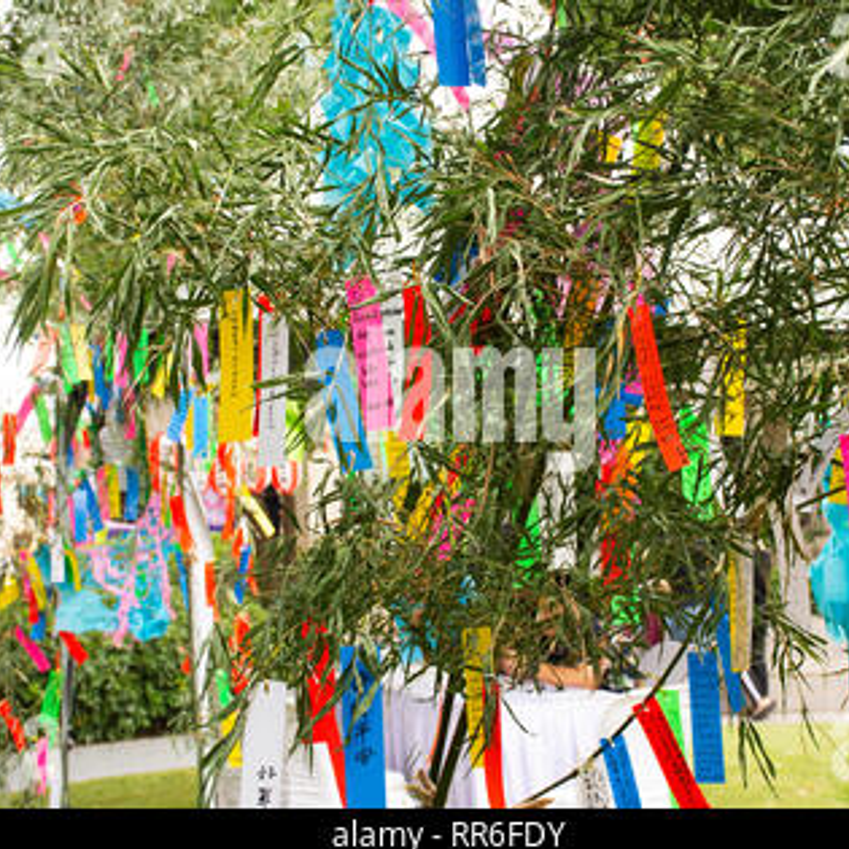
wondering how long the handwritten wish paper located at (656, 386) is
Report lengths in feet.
0.5 ft
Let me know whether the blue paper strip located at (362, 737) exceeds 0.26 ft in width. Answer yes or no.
no
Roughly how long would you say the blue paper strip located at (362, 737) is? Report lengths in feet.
0.6 ft
